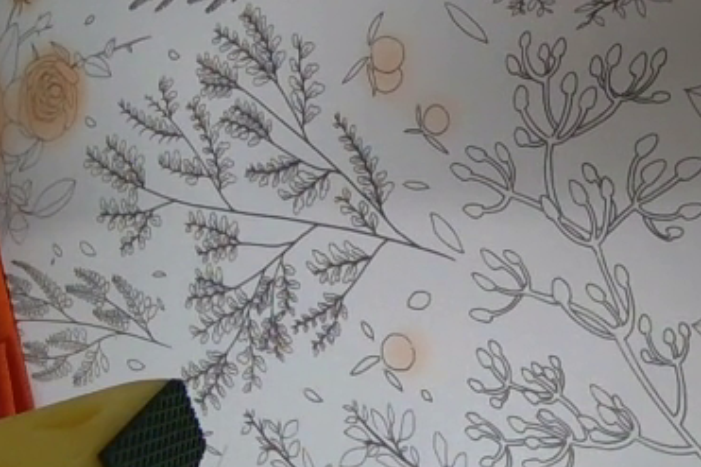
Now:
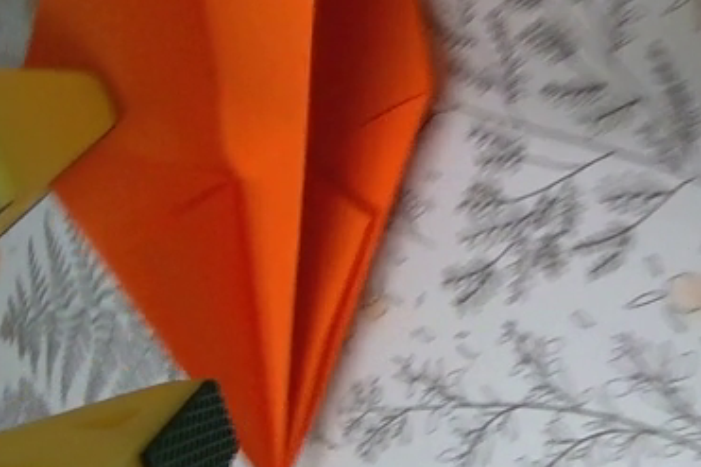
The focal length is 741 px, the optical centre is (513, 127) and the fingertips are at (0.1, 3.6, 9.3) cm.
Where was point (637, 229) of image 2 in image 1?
[348, 297]
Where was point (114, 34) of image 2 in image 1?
out of view
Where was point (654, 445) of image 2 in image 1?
out of view
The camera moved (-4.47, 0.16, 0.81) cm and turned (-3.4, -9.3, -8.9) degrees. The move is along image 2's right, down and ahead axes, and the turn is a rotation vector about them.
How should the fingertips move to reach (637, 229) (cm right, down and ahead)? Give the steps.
Same point in image 1: (348, 297)
Lens distortion: small
Corrected for the turn = (348, 297) rotated by (3.4, 9.3, 8.9) degrees = (452, 230)
Parallax in x = 452 - 637 = -185 px
Pixels from centre = 452 - 513 = -61 px
Depth = (focal length × move right - pixels from centre × move ahead) / parallax = (741 × (-4.47) - (-61) × 0.81) / (-185) = (-3312.27 - (-49.41)) / (-185) = -3262.86 / (-185) = 17.6 cm
Right of the camera = (x - centre x) × depth / focal length = (637 - 513) × 17.6 / 741 = 2.9 cm
Down from the camera = (y - centre y) × depth / focal length = (229 - 127) × 17.6 / 741 = 2.4 cm
Offset = (right, down, depth) - fingertips = (2.9, 2.4, 17.6) - (0.1, 3.6, 9.3) = (2.8, -1.2, 8.3) cm
Is that point where the fingertips would close? no
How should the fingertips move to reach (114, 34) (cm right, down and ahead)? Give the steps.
Same point in image 1: out of view, so can't triangulate
Depth ≈ 19.5 cm
Right of the camera = (x - centre x) × depth / focal length = (114 - 513) × 19.5 / 741 = -10.5 cm
Down from the camera = (y - centre y) × depth / focal length = (34 - 127) × 19.5 / 741 = -2.4 cm
Offset = (right, down, depth) - fingertips = (-10.5, -2.4, 19.5) - (0.1, 3.6, 9.3) = (-10.6, -6.0, 10.2) cm
Is that point where the fingertips would close? no
